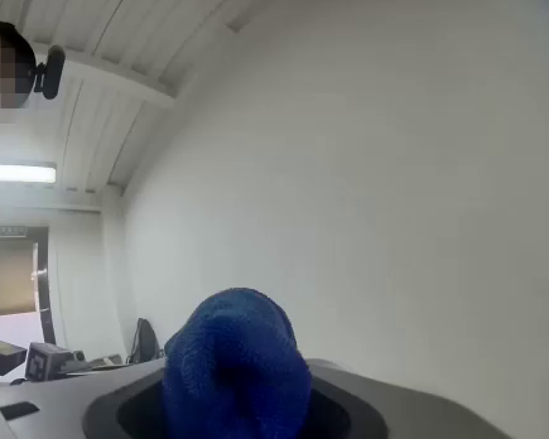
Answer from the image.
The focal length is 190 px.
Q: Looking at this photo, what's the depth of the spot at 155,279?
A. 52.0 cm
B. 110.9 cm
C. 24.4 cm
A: B
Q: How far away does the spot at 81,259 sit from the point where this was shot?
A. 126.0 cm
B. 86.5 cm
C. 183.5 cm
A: A
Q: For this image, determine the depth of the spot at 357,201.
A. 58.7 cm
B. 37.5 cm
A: A
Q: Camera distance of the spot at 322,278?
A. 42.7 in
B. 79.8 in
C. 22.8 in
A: C
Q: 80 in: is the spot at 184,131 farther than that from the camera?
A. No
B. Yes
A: A
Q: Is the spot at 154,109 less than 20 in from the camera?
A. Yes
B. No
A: B
